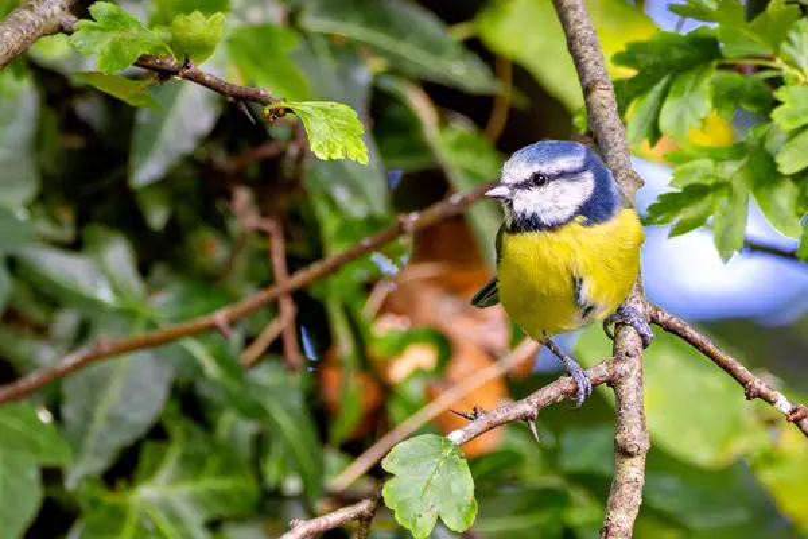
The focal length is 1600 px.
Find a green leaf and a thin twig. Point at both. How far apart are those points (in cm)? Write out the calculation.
Green leaf: at (687, 402), depth ≈ 56.1 cm
Thin twig: at (431, 414), depth ≈ 55.5 cm
Gap in the image plane ≈ 9.0 cm
Depth gap = 56.1 - 55.5 = 0.6 cm
Total distance = √(gap in the image plane² + depth gap²) = √(9.0² + 0.6²) = 9.0 cm
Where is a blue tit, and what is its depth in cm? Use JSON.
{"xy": [563, 248], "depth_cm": 44.2}
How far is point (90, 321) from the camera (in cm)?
51.1
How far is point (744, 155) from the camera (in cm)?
38.8
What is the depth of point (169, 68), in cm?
33.6
